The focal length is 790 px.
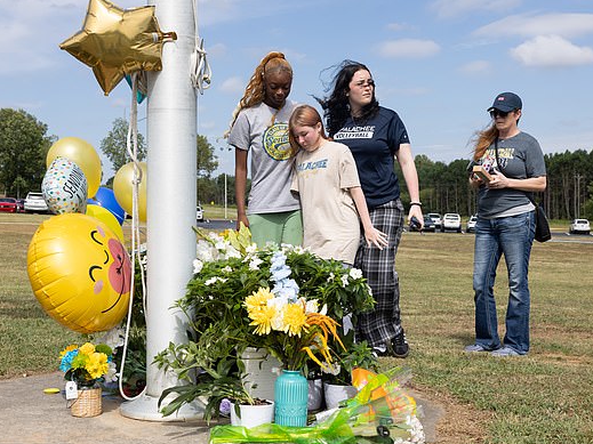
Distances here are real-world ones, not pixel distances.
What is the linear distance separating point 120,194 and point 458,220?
54.5 meters

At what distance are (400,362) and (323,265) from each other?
204 centimetres

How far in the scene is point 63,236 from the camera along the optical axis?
4279 millimetres

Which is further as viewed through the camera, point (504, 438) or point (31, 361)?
point (31, 361)

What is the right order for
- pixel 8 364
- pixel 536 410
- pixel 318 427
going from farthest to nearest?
pixel 8 364, pixel 536 410, pixel 318 427

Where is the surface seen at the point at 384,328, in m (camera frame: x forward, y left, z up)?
(6.13, -0.69, -0.83)

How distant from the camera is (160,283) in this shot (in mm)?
4275

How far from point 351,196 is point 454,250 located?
27673mm

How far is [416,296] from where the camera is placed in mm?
12464

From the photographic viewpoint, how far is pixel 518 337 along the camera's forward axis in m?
6.48

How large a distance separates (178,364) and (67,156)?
2773 millimetres

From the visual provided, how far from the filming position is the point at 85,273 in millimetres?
4221

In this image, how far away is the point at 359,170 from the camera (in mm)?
5851

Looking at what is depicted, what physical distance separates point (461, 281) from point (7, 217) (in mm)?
39148

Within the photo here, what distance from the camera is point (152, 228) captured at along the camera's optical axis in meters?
4.28

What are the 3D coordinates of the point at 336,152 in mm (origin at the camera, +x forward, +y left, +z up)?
(5013, -255, 443)

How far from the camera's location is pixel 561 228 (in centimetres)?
7382

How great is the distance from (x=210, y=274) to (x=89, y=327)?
0.78 m

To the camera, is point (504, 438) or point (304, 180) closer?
point (504, 438)

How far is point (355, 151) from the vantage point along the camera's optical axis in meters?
5.82

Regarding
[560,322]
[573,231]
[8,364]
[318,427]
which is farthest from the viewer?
[573,231]

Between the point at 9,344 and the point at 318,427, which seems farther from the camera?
the point at 9,344

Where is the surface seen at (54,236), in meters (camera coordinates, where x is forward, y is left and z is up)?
(4.28, 1.30, -0.08)
